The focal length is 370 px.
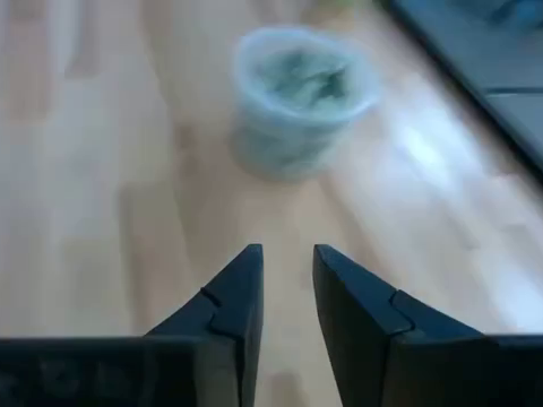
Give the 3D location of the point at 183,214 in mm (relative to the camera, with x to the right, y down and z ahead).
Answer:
(-62, 8, 260)

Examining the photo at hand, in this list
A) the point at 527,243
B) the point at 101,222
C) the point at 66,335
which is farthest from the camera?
the point at 527,243

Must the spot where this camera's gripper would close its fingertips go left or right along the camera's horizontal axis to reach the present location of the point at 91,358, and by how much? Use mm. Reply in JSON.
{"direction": "left", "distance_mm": 24}

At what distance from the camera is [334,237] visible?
28.0 centimetres

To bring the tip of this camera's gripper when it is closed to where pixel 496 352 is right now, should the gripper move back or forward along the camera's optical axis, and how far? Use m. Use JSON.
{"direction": "back", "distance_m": 0.070}

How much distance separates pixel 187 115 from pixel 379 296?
27.5 centimetres

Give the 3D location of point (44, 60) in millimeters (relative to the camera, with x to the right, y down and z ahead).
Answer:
(-197, -125, 312)

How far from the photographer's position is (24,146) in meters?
0.259

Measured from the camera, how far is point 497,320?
0.894ft

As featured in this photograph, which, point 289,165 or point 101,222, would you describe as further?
point 289,165

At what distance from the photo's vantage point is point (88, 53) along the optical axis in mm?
330

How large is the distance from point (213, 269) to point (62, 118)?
172 mm

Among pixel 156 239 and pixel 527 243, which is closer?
pixel 156 239

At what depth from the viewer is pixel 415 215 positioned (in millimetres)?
313

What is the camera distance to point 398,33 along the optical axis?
492mm

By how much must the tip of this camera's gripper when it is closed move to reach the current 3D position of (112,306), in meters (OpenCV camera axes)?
(-0.101, 0.043, 0.104)

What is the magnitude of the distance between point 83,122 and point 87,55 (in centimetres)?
8.5

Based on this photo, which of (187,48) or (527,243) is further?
(187,48)

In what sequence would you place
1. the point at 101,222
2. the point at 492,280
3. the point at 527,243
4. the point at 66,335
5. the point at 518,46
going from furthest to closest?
the point at 518,46, the point at 527,243, the point at 492,280, the point at 101,222, the point at 66,335

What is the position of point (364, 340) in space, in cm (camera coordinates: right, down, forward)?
(1.8, 2.6, 7.1)

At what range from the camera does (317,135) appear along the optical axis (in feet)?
0.859

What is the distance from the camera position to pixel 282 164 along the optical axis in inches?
11.89

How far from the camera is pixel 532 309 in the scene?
285 millimetres

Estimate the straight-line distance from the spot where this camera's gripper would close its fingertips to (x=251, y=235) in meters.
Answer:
0.156

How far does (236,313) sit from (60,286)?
191 mm

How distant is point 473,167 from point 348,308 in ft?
1.131

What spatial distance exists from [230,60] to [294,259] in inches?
8.83
